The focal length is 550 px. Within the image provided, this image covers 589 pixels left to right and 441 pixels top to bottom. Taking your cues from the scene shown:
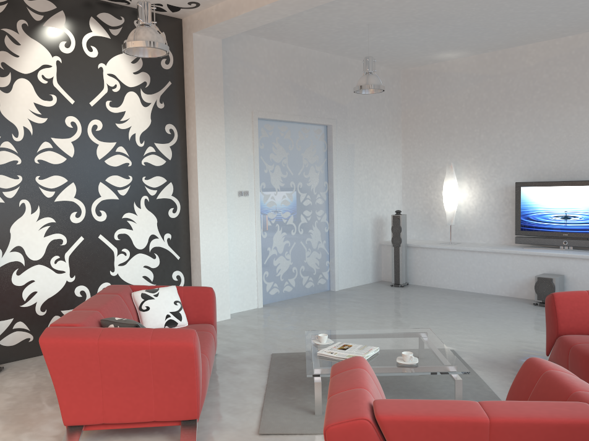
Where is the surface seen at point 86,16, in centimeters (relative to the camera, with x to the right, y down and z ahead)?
(-207, -203, 549)

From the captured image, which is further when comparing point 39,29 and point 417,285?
point 417,285

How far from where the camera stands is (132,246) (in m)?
5.89

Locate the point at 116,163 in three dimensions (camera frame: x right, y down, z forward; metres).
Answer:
(-1.86, -0.59, 5.75)

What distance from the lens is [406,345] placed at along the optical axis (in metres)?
4.30

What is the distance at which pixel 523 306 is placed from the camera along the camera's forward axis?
22.6 feet

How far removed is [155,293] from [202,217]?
1.75 metres

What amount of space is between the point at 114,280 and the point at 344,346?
2.79m

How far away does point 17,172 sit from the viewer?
5071 mm

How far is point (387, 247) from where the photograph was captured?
8.92m

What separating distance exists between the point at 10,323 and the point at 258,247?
304cm

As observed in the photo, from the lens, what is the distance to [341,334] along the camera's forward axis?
15.3 ft

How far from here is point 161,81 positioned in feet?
20.0

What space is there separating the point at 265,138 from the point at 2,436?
15.7 ft

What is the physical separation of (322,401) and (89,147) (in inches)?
136

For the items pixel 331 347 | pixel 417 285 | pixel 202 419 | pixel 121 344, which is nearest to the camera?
pixel 121 344

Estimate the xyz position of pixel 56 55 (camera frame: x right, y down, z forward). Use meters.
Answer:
(-2.29, -1.59, 5.29)

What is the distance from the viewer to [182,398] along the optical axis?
3359 mm

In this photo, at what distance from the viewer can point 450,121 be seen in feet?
28.4

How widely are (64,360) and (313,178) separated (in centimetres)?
520

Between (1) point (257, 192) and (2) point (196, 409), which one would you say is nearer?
(2) point (196, 409)

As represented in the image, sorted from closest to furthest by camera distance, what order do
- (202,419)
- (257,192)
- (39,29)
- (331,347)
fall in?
(202,419), (331,347), (39,29), (257,192)

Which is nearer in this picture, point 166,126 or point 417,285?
point 166,126
